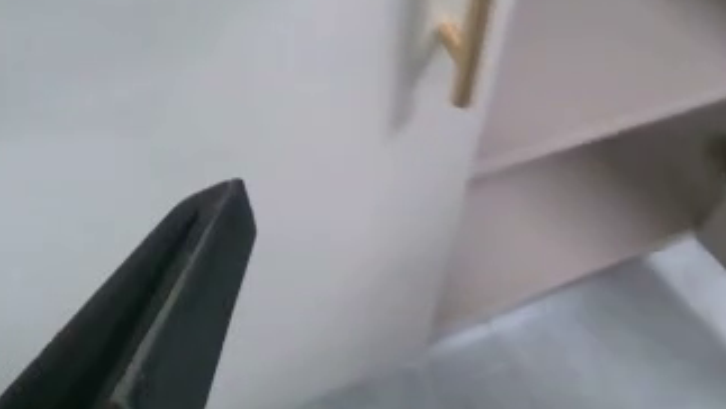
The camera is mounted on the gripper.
Tell me the distance from the viewpoint to the spot at x=524, y=91.
That's 0.591 metres.
What's the depth to the spot at x=488, y=255?
0.857 metres.
Depth ordering question: the spot at x=495, y=288 in front of the spot at x=302, y=3 relative to the camera? (Y/N)
N
how far away is the spot at x=585, y=349 from the camera in this shot
Maybe 0.842 metres.
